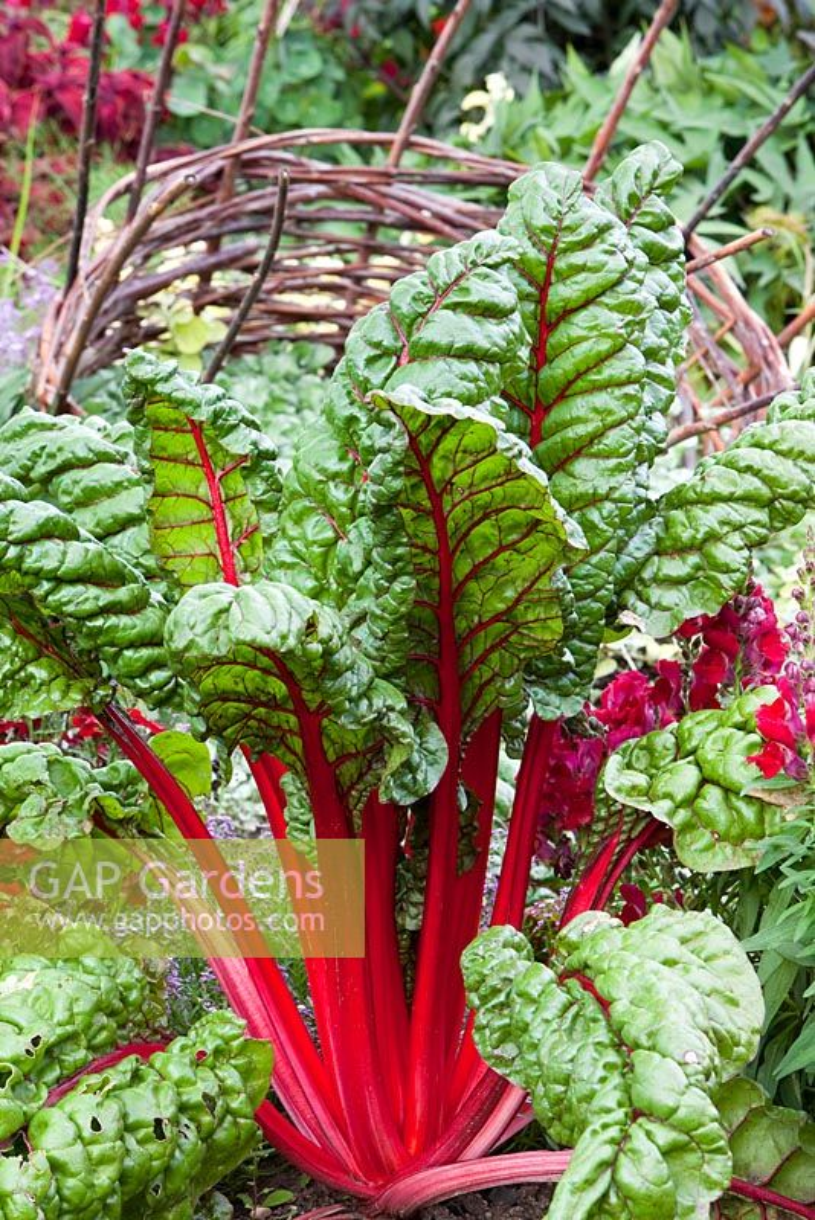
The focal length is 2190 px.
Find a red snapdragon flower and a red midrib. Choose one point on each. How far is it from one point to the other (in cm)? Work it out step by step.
Red snapdragon flower: at (734, 647), depth ≈ 130.2 cm
Red midrib: at (215, 507), depth ≈ 126.4 cm
Difference in the image plane ≈ 31.6 cm
Depth difference = 130.2 − 126.4 = 3.8 cm
Total distance = √(difference in the image plane² + depth difference²) = √(31.6² + 3.8²) = 31.8 cm
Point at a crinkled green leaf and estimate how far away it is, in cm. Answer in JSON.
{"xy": [577, 389], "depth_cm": 124.8}
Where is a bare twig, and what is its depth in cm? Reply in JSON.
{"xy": [113, 278], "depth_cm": 183.2}
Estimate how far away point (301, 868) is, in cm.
130.1
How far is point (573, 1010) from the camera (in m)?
1.127
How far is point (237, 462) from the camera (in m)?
1.251
